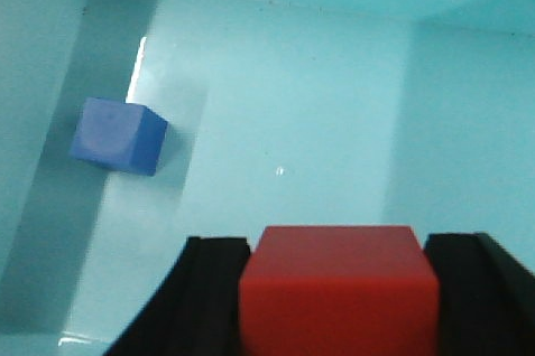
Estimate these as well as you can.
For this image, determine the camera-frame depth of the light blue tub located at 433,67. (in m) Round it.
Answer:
I'd estimate 0.35 meters.
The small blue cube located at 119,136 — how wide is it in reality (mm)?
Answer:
The small blue cube located at 119,136: about 46 millimeters.
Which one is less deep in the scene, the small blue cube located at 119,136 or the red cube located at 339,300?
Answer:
The red cube, it seems.
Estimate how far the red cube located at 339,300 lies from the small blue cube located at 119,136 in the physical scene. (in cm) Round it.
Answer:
I get 25 centimeters.
